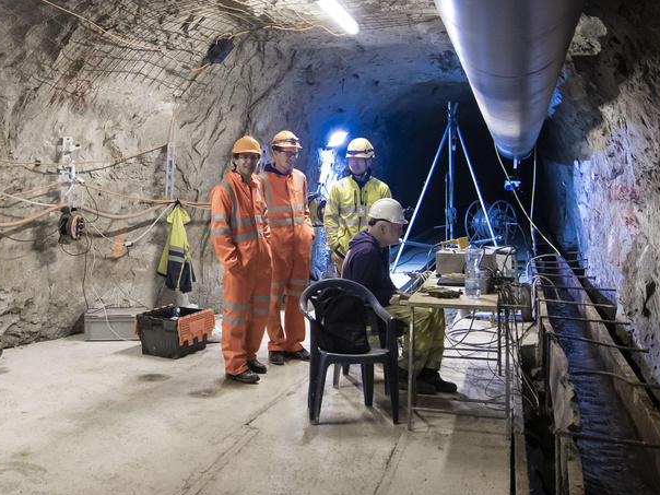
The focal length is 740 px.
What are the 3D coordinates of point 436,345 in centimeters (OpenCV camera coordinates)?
(73, 68, 569)

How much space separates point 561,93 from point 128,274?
553cm

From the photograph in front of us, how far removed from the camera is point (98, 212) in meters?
7.78

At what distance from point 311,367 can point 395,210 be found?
4.14ft

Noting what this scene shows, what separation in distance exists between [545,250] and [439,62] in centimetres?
675

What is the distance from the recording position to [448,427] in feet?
16.6

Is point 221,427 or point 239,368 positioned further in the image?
point 239,368

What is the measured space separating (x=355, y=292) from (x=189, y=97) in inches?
188

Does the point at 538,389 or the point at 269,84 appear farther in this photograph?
the point at 269,84

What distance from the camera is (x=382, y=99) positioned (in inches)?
559

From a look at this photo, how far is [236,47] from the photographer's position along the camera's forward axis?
889 centimetres

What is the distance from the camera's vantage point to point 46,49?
6.39m

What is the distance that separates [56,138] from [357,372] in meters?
3.69

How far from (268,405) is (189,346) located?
1.72m

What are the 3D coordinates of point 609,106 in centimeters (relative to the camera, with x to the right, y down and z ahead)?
(247, -131, 720)

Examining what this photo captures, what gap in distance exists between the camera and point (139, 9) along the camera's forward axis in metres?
6.73

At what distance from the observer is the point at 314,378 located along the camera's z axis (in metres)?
4.99

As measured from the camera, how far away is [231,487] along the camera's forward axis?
389cm

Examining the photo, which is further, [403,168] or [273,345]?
[403,168]

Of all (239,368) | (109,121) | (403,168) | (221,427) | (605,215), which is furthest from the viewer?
(403,168)

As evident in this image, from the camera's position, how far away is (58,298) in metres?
7.35

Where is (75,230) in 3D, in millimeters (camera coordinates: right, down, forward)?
(-2542, -159, 7178)

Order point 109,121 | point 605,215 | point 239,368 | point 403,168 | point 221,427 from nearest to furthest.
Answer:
1. point 221,427
2. point 239,368
3. point 109,121
4. point 605,215
5. point 403,168
